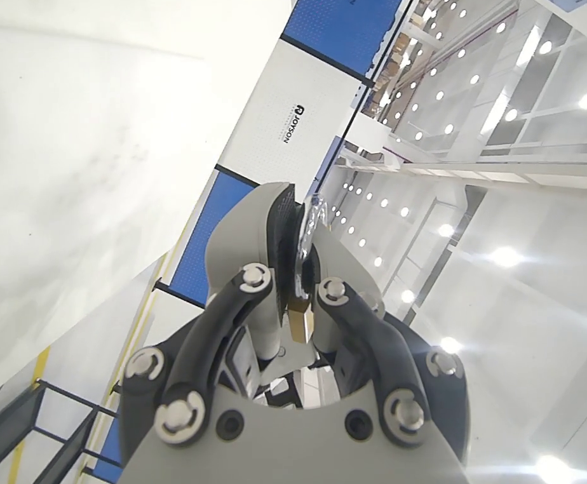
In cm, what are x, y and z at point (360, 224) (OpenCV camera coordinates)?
(268.7, -70.3, 1210.4)

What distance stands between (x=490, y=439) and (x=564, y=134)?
23.967ft

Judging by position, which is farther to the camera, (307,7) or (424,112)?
(424,112)

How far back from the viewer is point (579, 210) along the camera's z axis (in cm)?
629.1

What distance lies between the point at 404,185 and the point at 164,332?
9277mm

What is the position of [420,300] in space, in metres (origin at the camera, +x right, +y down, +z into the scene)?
(4.193, 1.933, 10.022)

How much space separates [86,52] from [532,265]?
921.8 centimetres

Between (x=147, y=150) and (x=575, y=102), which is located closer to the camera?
(x=147, y=150)

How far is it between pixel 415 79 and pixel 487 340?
8795mm

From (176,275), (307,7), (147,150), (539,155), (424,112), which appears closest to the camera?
(147,150)

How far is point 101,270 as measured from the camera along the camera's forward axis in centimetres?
40.4

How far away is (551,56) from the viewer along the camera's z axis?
6.747 metres

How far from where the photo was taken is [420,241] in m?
10.062

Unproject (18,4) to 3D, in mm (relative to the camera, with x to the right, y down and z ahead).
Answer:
(-132, -112, 126)

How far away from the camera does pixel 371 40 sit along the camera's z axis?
2.628 metres

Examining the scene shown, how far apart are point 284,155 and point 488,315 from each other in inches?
304.34

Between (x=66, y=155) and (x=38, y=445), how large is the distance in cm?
315.1

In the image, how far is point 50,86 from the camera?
0.564 ft

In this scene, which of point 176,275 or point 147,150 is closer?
point 147,150

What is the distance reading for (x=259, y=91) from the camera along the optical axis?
2.801 meters

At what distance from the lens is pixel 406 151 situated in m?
10.035

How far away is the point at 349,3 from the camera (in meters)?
2.538

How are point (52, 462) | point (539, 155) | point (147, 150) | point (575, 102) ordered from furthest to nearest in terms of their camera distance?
point (539, 155) → point (575, 102) → point (52, 462) → point (147, 150)
